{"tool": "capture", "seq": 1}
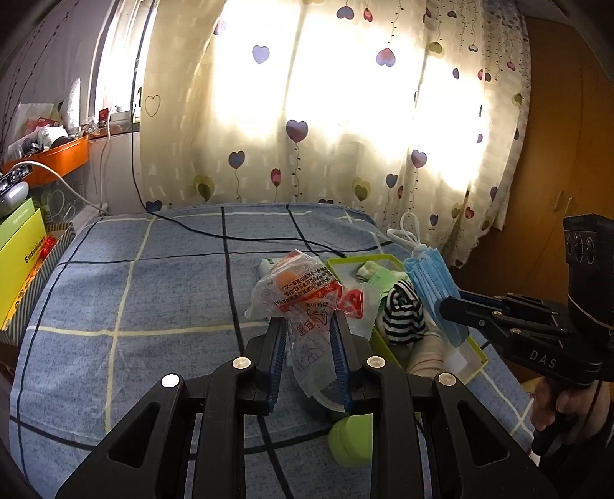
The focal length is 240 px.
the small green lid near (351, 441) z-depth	141 mm
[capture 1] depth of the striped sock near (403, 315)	258 mm
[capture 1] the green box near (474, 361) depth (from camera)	270 mm
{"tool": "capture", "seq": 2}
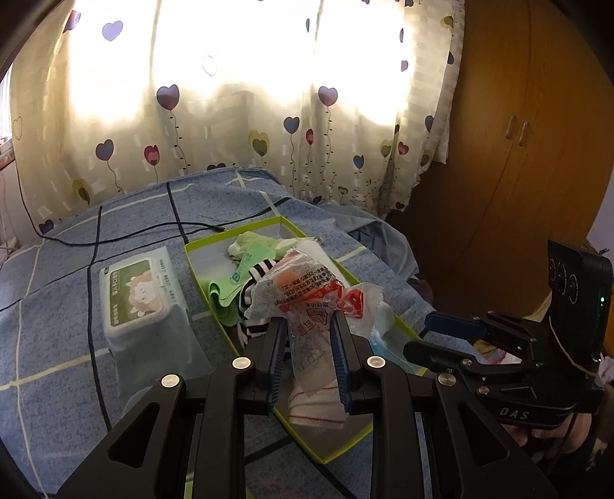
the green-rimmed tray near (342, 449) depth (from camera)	132 mm
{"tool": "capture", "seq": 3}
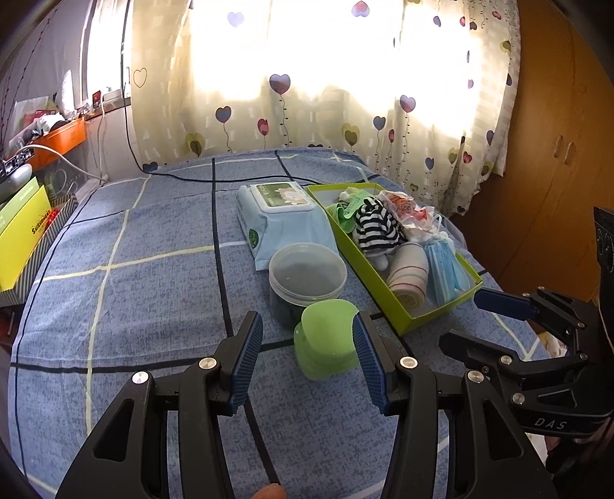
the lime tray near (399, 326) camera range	225 mm
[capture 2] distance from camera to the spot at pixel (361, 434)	144 mm
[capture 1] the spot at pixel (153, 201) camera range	499 mm
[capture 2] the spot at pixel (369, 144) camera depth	707 mm
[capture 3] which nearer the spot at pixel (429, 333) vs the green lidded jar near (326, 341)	the green lidded jar near (326, 341)
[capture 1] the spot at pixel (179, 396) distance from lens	57 mm
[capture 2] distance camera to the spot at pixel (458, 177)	723 mm
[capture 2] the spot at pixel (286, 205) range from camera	410 mm
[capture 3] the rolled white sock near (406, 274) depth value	233 mm
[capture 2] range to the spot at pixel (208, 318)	237 mm
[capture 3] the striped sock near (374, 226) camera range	262 mm
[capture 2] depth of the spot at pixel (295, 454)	146 mm
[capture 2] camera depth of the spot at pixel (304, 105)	529 mm
